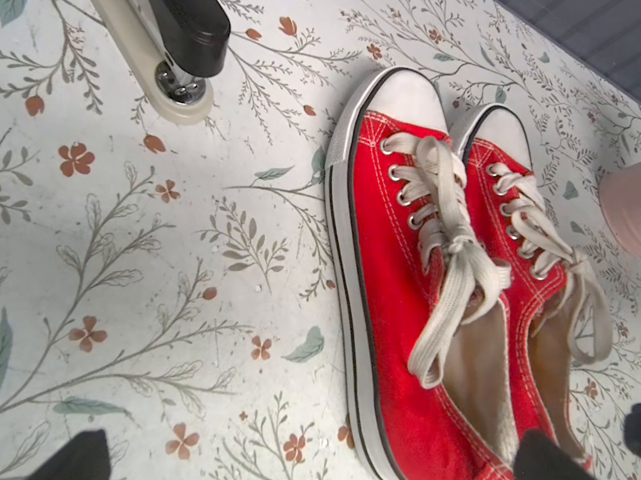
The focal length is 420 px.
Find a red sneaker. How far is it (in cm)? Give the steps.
Location: (414, 266)
Endpoints: (341, 296), (506, 278)
Size in pixels = √((506 - 341)² + (296 - 278)²) = 166 px
True size ≈ 9.0 cm
Distance from the camera = focal length · true size / size in pixels = 420 · 9.0 / 166 = 22.8 cm
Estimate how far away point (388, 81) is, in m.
0.28
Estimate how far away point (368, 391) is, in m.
0.23
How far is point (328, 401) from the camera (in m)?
0.24
